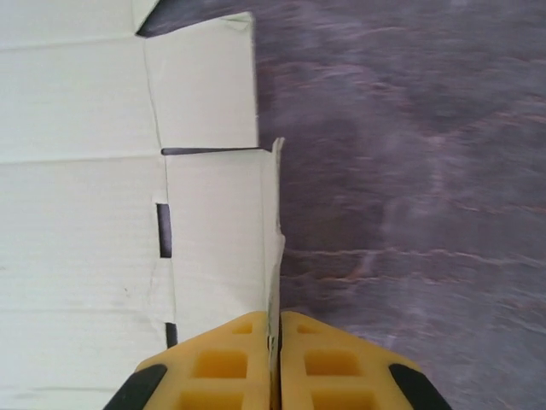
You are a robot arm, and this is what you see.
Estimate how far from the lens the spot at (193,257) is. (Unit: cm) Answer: 12.2cm
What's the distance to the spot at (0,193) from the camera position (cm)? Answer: 12.7cm
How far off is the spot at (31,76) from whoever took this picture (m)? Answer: 0.120m
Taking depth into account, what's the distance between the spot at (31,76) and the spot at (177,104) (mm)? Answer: 56mm
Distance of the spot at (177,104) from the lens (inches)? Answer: 4.5in
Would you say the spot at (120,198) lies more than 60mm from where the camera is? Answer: yes
